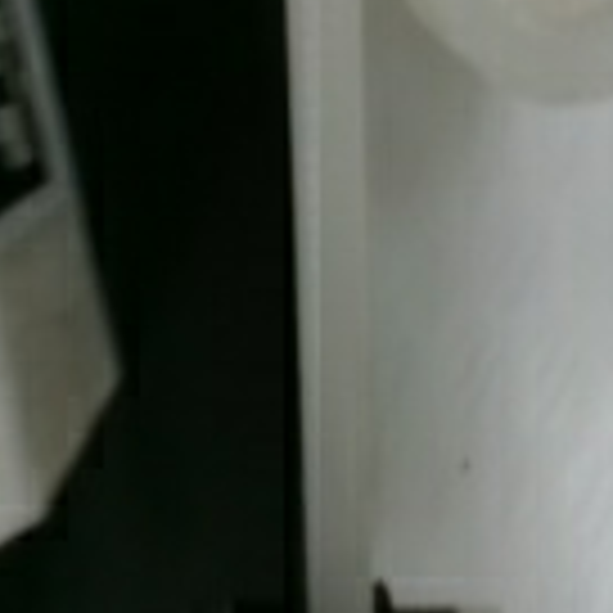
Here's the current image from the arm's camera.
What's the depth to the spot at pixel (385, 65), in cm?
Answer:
It's roughly 9.3 centimeters from the lens.
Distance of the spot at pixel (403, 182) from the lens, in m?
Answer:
Close to 0.095 meters.
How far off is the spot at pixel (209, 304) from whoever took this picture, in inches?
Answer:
Roughly 4.5 inches from the viewpoint.
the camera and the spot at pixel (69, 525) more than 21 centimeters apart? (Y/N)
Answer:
N
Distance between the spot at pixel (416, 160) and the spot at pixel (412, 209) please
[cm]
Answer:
About 0.4 centimeters apart.
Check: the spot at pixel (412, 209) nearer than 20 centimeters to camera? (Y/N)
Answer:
Y
